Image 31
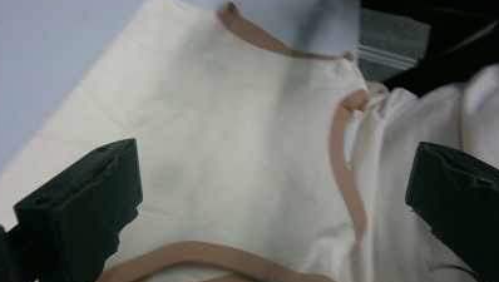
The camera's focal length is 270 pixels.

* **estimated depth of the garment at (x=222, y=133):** 20.8 centimetres
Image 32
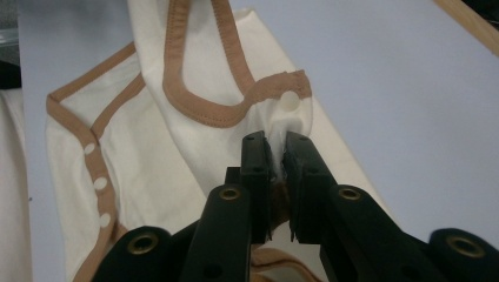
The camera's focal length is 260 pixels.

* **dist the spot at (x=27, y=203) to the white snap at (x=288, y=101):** 21.3 centimetres
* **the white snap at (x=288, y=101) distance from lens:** 9.5 centimetres
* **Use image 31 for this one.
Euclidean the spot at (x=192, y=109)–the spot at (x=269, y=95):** 6.6 centimetres
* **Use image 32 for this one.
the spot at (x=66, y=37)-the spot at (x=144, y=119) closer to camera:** the spot at (x=144, y=119)
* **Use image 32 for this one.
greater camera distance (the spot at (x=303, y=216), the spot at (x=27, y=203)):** the spot at (x=27, y=203)
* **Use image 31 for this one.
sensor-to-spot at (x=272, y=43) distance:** 27.3 centimetres
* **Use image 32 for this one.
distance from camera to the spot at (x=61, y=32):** 24.4 centimetres
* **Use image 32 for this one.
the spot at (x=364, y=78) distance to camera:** 26.6 centimetres
